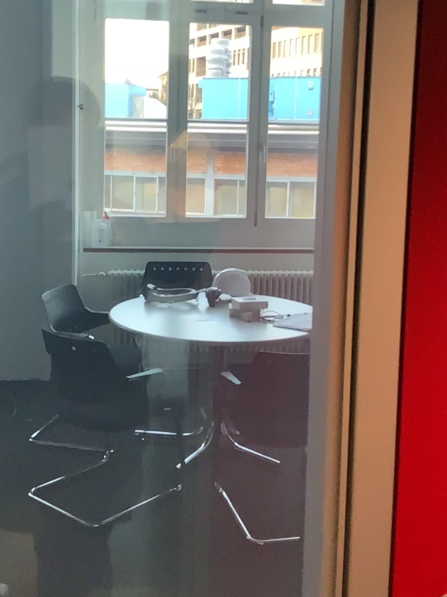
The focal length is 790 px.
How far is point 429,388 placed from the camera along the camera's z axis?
3.07ft

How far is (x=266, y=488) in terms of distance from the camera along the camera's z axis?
12.5ft

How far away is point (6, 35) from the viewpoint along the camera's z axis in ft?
7.19

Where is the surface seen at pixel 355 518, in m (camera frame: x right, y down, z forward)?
(0.15, 0.25, 0.95)

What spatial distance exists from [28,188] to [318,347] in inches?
41.9

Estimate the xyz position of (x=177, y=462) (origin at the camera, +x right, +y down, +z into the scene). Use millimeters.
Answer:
(-235, 827, 4101)

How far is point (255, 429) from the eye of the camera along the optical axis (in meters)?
3.62

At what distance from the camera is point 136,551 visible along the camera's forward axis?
3.29 m

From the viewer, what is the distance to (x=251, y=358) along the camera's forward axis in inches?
129

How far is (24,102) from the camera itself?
2.21 metres

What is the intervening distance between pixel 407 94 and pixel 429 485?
0.46 meters

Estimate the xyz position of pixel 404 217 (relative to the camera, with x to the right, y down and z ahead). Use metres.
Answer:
(0.20, -0.09, 0.89)

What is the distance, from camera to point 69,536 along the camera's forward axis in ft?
11.1

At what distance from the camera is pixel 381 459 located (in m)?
0.94
